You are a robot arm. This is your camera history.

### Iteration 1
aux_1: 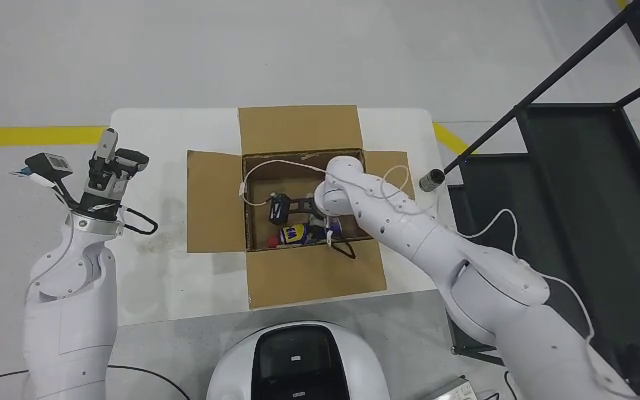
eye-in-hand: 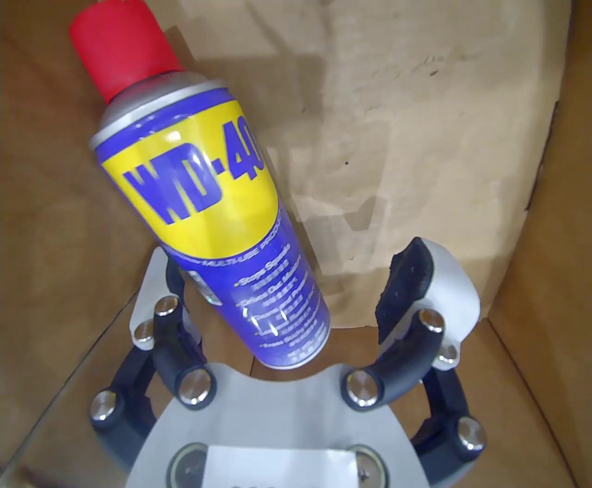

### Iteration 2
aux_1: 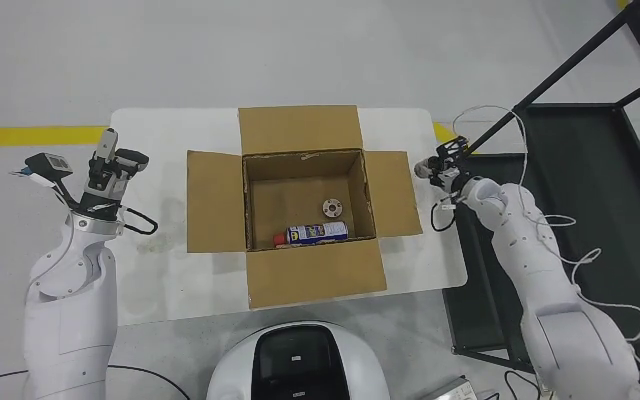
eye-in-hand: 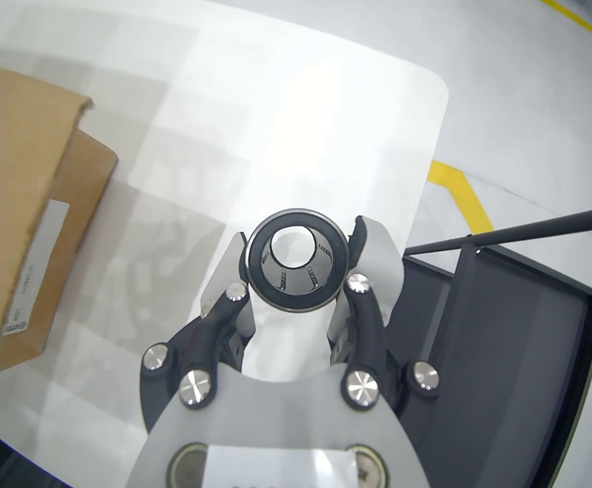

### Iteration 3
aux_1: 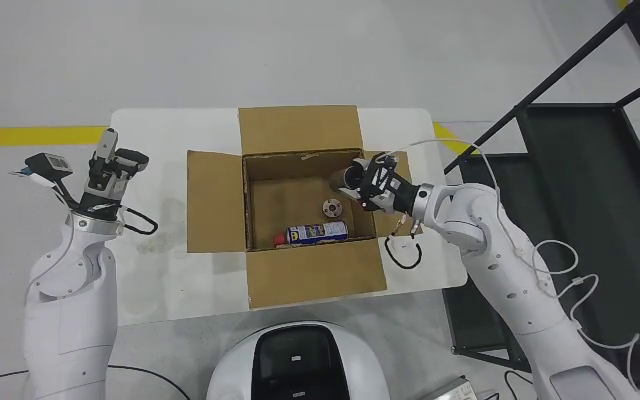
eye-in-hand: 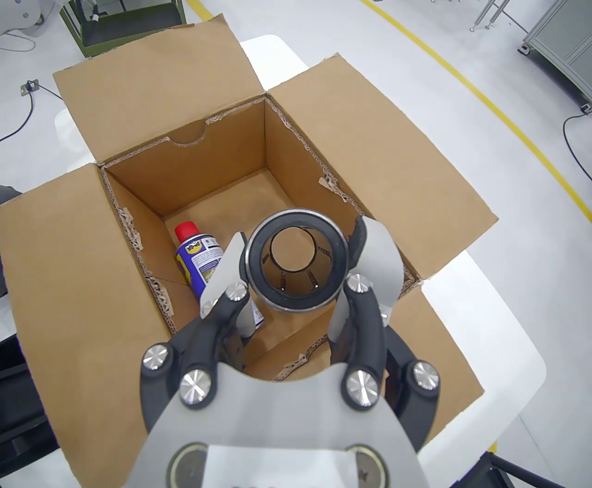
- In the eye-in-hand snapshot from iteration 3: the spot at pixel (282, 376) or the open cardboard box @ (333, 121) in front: the spot at pixel (282, 376)
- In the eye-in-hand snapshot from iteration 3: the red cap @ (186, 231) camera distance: 34 cm
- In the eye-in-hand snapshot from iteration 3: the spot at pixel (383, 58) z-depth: 158 cm
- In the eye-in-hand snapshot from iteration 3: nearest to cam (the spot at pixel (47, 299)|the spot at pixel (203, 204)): the spot at pixel (47, 299)
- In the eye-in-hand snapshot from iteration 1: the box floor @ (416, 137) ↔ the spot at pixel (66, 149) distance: 16 cm
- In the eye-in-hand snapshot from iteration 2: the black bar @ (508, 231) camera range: 35 cm
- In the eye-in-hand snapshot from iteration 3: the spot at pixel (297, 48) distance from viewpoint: 150 cm
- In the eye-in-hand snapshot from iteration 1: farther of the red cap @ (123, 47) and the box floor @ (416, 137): the box floor
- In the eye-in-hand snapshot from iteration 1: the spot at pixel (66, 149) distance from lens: 8 cm
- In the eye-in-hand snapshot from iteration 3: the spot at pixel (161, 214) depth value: 38 cm
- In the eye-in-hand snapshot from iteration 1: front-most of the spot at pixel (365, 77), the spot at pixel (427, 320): the spot at pixel (427, 320)
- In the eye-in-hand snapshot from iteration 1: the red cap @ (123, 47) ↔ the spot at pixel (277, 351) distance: 15 cm
